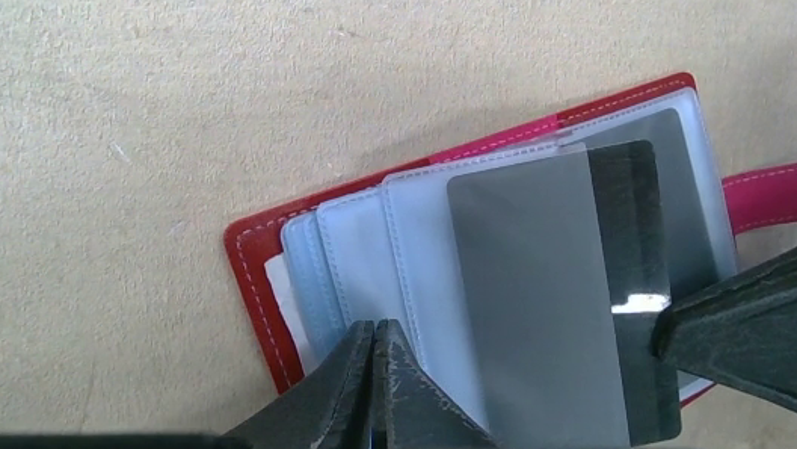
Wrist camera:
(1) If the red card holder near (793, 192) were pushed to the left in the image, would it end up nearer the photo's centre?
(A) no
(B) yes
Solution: (B)
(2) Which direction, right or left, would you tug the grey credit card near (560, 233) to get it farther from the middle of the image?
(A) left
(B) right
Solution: (B)
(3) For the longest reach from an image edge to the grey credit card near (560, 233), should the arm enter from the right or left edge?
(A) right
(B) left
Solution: (B)
